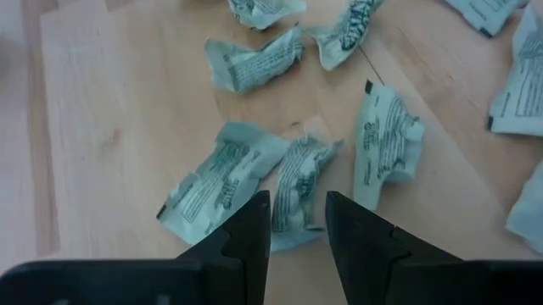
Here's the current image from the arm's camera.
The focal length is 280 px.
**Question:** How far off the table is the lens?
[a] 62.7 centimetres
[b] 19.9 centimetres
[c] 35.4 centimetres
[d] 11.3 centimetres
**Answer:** d

